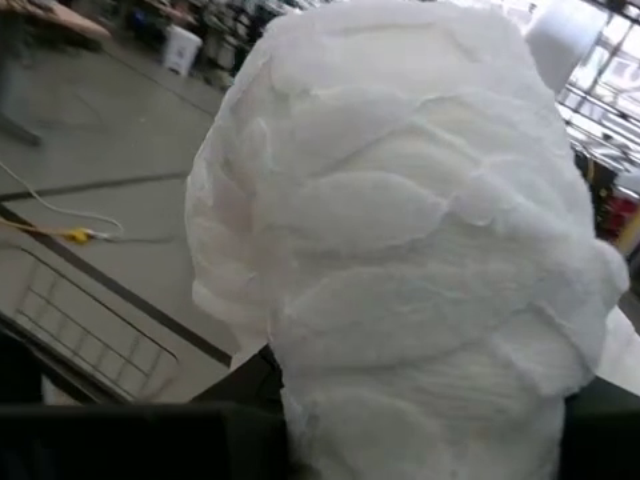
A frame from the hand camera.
How far away from the viewer does the point at (135, 160) sit?
About 3.19 meters
Depth of the point at (180, 144) from the viewer?
About 3.90 meters
Distance from camera: which is greater, the point at (315, 416) or the point at (208, 360)?
The point at (208, 360)
Give me the direct distance from the point at (367, 415) to the point at (178, 251).
About 2.52 meters
With the point at (367, 415) as zero, what's the depth of the point at (55, 200)?
About 2.25 meters
